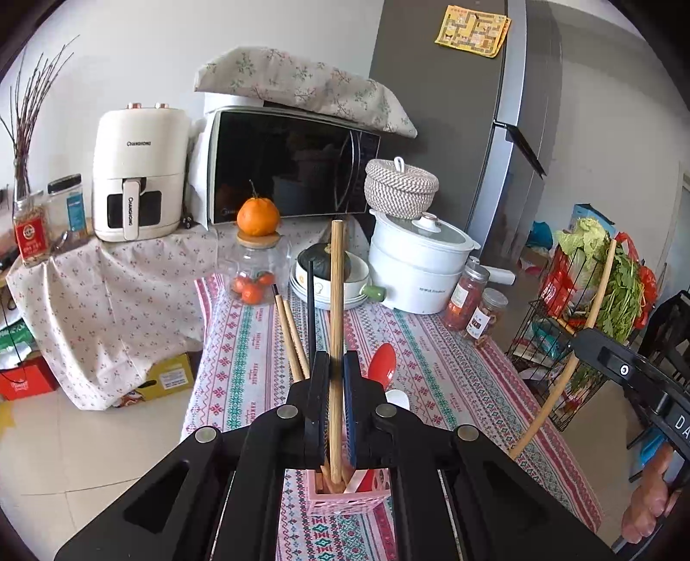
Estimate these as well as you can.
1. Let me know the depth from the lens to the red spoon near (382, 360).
0.228m
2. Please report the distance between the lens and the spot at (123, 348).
0.464m
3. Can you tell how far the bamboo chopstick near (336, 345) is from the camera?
0.137m
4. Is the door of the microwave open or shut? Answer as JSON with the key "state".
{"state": "shut"}
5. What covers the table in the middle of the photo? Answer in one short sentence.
The table is covered with a colourful patterned tablecloth.
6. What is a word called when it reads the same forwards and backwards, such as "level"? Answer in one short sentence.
It is called a palindrome.
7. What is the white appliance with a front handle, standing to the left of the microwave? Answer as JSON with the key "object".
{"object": "air fryer"}
